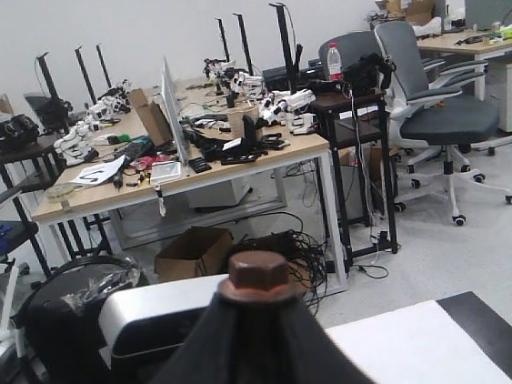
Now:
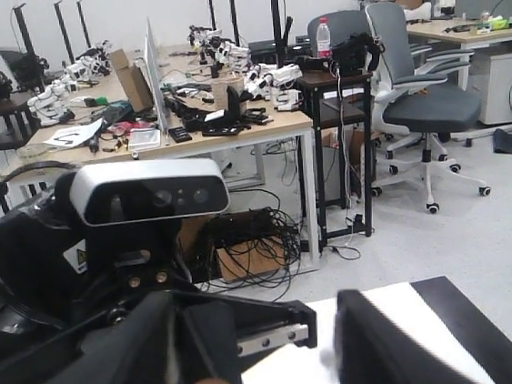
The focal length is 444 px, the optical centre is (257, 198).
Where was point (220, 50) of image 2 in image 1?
[235, 80]
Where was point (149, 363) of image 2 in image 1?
on the gripper
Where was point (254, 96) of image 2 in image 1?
[269, 122]
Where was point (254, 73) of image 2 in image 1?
[268, 100]
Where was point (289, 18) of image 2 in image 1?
[299, 46]
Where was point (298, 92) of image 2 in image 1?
[313, 115]
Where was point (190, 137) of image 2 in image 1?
[210, 167]
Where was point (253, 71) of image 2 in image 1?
[267, 98]
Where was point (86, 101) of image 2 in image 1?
[109, 139]
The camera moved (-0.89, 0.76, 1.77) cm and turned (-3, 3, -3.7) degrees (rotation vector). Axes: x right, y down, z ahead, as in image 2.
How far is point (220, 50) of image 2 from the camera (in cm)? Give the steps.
In image 1: (235, 80)
Lens distortion: small
Corrected for the turn = (235, 80) rotated by (3, -3, 3.7) degrees = (220, 52)
Shift in y = 52 - 50 = 2 px, too small to triangulate
Estimated depth ≈ 305.1 cm
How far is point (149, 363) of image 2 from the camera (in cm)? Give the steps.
In image 1: it moves with the camera, so can't triangulate
Estimated depth ≈ 9.2 cm
